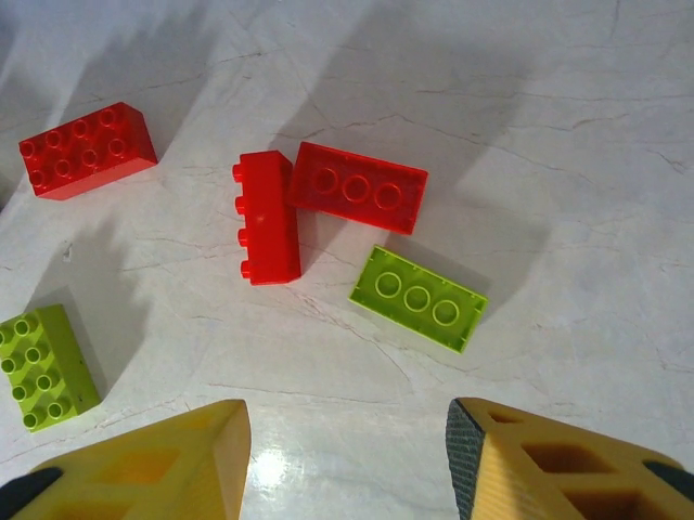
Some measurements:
Query: If you were aiming the camera, would you swing it left or right to put the red lego seen at (102, 146) dead centre?
Options: right | left
Result: left
Query: If y grows downward from the top of the photo, does the green brick seen at (398, 289) have a bigger y than the red lego seen at (102, 146)?
Options: yes | no
Result: yes
Query: If the green brick seen at (398, 289) is dragged toward the red lego seen at (102, 146), which side of the green brick seen at (398, 289) trails, right or left?
Options: left | right
Result: right
Query: With y growing downward, would a filter keeping objects whose y is smaller than the y of the green brick seen at (398, 289) keep the red lego seen at (102, 146)?
Options: yes | no
Result: yes
